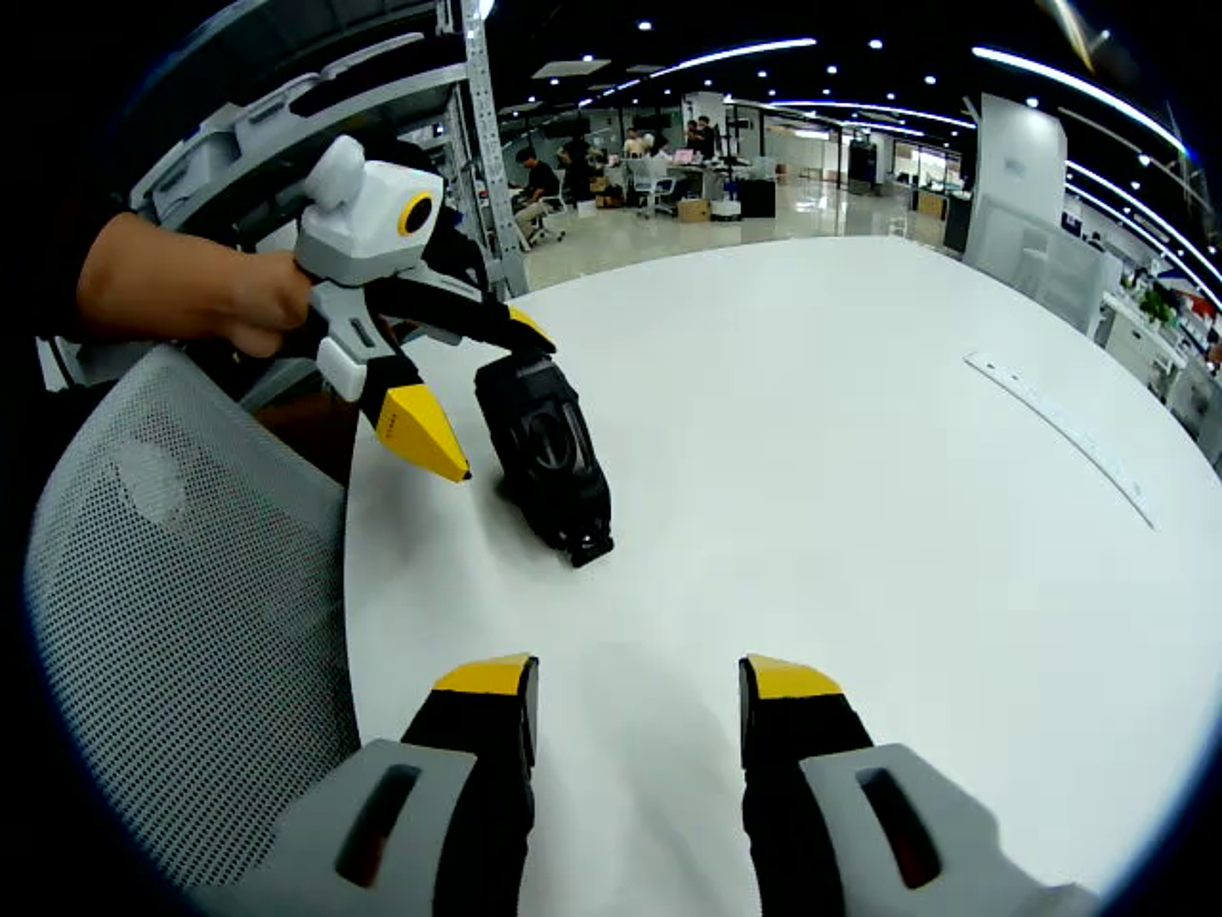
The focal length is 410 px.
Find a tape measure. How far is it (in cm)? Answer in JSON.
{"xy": [545, 449], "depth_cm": 18.6}
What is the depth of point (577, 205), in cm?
464.2
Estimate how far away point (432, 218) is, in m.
0.188
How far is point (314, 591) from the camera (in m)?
0.203
